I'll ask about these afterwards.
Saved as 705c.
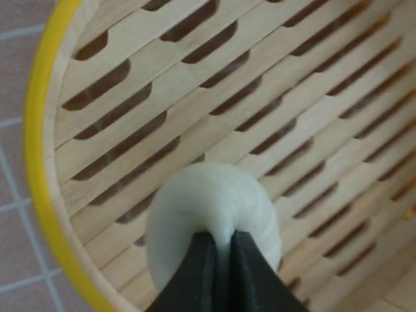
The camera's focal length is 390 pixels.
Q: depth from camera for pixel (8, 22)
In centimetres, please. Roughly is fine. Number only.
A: 18
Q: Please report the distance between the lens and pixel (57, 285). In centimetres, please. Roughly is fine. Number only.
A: 20
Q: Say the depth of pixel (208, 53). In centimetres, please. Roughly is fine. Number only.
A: 18
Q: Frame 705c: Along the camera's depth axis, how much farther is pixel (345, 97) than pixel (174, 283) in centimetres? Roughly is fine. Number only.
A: 11
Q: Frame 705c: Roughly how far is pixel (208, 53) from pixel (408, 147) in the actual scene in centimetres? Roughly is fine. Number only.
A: 12
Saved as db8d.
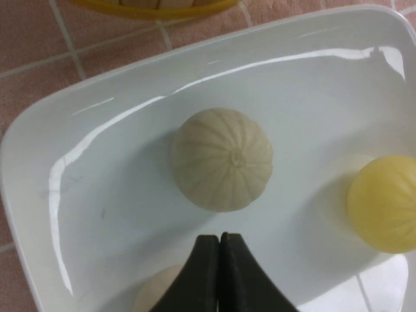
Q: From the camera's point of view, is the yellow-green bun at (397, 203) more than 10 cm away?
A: yes
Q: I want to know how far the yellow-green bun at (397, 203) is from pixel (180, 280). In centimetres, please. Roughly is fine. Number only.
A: 16
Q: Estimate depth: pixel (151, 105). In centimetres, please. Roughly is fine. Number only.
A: 21
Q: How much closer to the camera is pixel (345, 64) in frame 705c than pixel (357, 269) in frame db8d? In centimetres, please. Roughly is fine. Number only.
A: 4
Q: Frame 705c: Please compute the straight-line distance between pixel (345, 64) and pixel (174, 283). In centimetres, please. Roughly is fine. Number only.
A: 16
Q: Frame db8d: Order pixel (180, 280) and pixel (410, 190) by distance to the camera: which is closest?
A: pixel (180, 280)
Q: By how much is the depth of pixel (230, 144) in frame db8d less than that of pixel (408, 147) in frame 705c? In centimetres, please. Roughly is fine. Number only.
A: 3
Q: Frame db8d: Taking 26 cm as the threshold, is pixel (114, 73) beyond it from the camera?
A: no
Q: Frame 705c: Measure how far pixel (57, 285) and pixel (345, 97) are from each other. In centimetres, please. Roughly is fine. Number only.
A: 17
